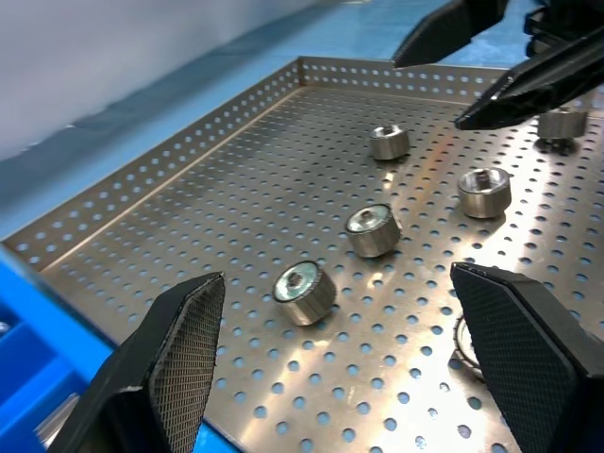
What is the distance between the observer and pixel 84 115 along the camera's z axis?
0.53 m

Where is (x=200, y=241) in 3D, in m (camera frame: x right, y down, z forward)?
(-0.083, 0.011, 0.297)

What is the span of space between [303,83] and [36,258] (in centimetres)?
36.6

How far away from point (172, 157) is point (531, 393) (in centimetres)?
36.7

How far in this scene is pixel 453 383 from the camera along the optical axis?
0.606 ft

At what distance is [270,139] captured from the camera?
403mm

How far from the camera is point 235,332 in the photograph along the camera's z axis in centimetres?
22.8

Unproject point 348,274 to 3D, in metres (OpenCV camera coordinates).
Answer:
(0.029, 0.031, 0.248)

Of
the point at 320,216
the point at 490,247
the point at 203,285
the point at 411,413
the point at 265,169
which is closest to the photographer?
the point at 203,285

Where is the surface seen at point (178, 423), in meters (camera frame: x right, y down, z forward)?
(-0.024, 0.037, 0.069)

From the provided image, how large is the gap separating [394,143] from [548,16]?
0.479ft

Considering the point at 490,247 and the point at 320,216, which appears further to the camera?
the point at 320,216

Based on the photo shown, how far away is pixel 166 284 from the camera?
26.9 centimetres

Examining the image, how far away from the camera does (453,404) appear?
7.00 inches

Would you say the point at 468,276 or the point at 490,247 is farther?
the point at 490,247

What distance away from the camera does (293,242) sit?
0.912 ft

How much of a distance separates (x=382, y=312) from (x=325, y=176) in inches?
6.02

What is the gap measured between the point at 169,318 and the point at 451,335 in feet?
0.57

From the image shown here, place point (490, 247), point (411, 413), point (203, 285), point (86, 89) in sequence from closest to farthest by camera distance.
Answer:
point (203, 285) < point (411, 413) < point (490, 247) < point (86, 89)

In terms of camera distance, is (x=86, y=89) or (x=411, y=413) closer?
(x=411, y=413)

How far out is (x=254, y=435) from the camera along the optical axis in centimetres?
18.1

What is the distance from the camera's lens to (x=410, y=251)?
25.3cm

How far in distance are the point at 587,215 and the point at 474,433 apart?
0.582 feet
